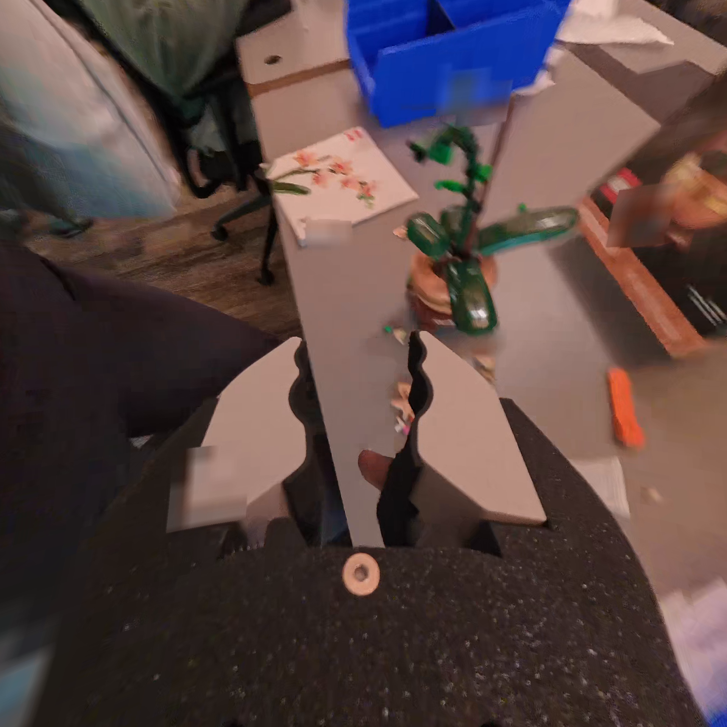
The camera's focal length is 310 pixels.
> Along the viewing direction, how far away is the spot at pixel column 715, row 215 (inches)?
10 in, roughly.
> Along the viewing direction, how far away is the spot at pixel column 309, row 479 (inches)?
3 in, roughly.
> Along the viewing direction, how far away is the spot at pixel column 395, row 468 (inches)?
10 in, roughly.
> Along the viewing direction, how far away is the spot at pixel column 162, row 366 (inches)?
13 in, roughly.
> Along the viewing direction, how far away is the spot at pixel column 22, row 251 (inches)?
9 in, roughly.
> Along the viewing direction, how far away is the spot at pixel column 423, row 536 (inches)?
9 in, roughly.
